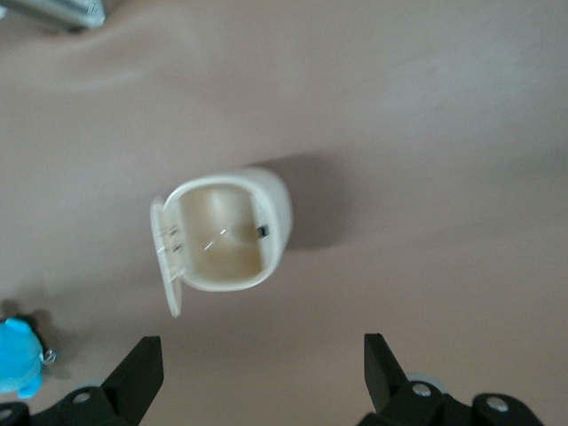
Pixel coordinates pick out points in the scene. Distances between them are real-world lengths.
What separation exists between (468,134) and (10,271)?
31.19 inches

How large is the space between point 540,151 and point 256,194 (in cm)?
36.3

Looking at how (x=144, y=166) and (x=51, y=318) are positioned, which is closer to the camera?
(x=144, y=166)

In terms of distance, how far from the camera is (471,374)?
511 millimetres

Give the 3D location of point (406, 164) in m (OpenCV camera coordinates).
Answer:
(0.160, -0.066, 0.459)

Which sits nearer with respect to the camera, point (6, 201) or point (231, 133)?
point (231, 133)

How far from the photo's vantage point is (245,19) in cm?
45.1

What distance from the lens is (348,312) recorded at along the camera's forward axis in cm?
52.3

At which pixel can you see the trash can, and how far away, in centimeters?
(233, 233), 50.1 centimeters

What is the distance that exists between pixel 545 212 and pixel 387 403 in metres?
0.46

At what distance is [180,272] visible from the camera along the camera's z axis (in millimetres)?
378

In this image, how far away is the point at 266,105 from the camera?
472mm

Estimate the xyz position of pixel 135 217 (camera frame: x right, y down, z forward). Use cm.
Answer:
(-24.6, 0.7, 55.0)

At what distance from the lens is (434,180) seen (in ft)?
1.50

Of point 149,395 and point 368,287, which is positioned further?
point 368,287

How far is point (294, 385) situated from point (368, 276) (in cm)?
23.3

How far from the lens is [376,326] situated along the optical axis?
520 mm

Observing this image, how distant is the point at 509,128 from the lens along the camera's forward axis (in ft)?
1.40
